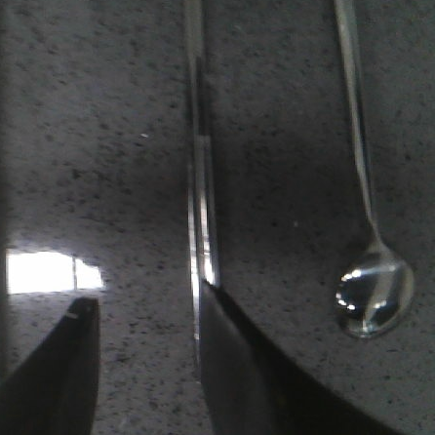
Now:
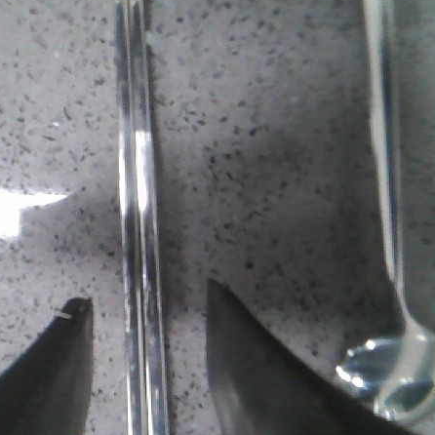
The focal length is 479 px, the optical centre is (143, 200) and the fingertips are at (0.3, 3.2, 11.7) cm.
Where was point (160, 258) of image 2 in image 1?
[214, 224]
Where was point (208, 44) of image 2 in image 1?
[244, 79]
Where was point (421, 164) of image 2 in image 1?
[382, 149]
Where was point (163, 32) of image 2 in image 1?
[215, 73]
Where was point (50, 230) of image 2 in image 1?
[137, 208]
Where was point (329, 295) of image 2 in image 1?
[329, 241]
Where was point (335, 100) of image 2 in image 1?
[325, 112]
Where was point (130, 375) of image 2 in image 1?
[194, 310]
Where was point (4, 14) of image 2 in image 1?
[111, 65]
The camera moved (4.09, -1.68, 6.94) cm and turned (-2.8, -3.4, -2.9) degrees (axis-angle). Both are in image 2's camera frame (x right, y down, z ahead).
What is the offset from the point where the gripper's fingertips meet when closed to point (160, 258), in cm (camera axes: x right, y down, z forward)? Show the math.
Same point in image 1: (214, 224)
Lens distortion: small
Without the rotation = (214, 224) rotated by (2.8, 3.4, 2.9) degrees = (242, 205)
Parallax in x = 242 − 160 = 82 px
Pixels from centre = 242 − 143 = 99 px
Depth = (focal length × move right − pixels from centre × move ahead) / parallax = (479 × 4.09 − 99 × 6.94) / 82 = (1959.11 − 687.06) / 82 = 1272.05 / 82 = 15.5 cm
Right of the camera = (x − centre x) × depth / focal length = (160 − 143) × 15.5 / 479 = 0.6 cm
Down from the camera = (y − centre y) × depth / focal length = (258 − 200) × 15.5 / 479 = 1.9 cm
From the fingertips = (right, down, depth) − fingertips = (0.6, 1.9, 15.5) − (0.3, 3.2, 11.7) = (0.3, -1.3, 3.8) cm
Would the fingertips close on that exact spot? no
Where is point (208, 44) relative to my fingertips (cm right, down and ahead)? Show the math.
Same point in image 1: (244, 79)
Lens distortion: small
Without the rotation = (244, 79) rotated by (2.8, 3.4, 2.9) degrees = (283, 58)
Parallax in x = 283 − 208 = 75 px
Pixels from centre = 283 − 143 = 140 px
Depth = (focal length × move right − pixels from centre × move ahead) / parallax = (479 × 4.09 − 140 × 6.94) / 75 = (1959.11 − 971.6) / 75 = 987.51 / 75 = 13.2 cm
Right of the camera = (x − centre x) × depth / focal length = (208 − 143) × 13.2 / 479 = 1.8 cm
Down from the camera = (y − centre y) × depth / focal length = (44 − 200) × 13.2 / 479 = -4.3 cm
From the fingertips = (right, down, depth) − fingertips = (1.8, -4.3, 13.2) − (0.3, 3.2, 11.7) = (1.5, -7.5, 1.5) cm
Would the fingertips close on that exact spot? no
